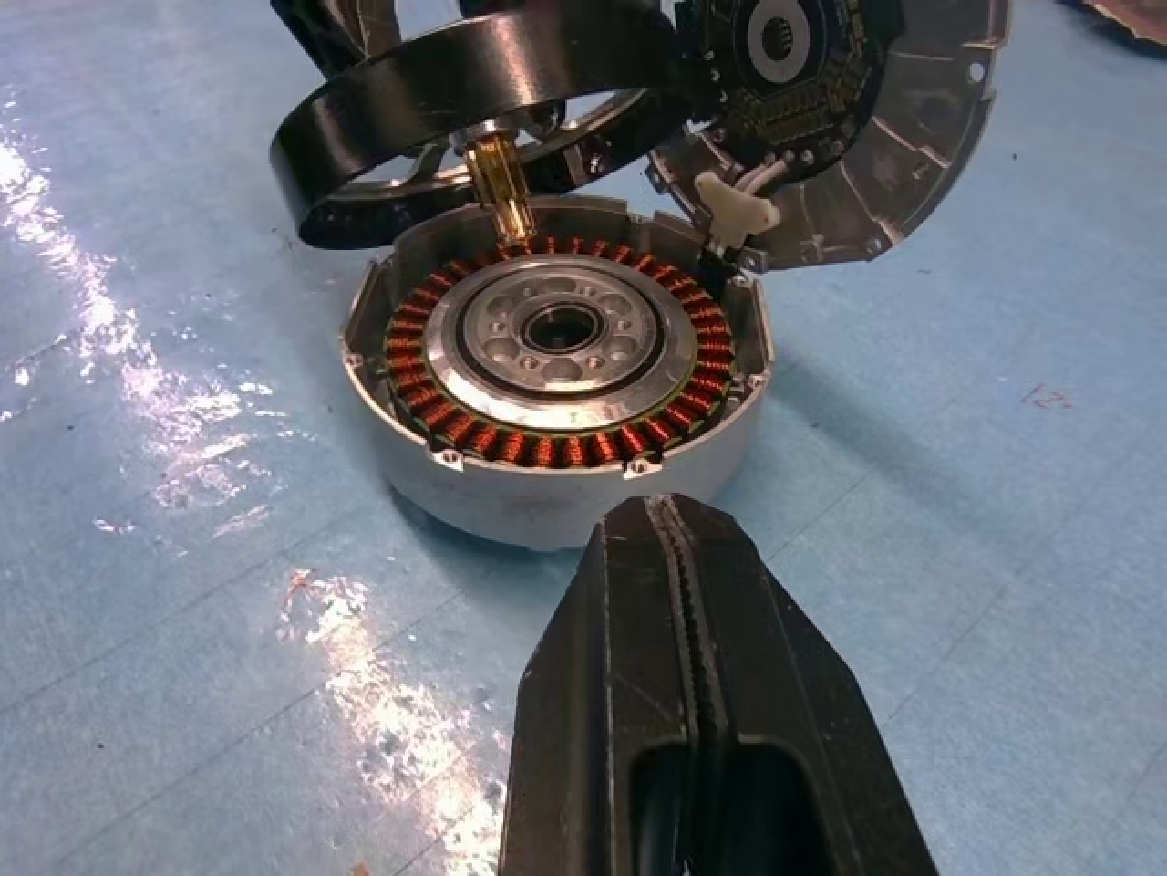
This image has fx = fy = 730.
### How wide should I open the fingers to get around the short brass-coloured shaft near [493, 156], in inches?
0.4 in

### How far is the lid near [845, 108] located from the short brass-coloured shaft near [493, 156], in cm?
7.1 cm

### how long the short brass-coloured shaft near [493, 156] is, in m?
0.025 m

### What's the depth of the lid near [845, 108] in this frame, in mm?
140 mm

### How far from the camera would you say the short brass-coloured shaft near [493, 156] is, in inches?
6.0 in

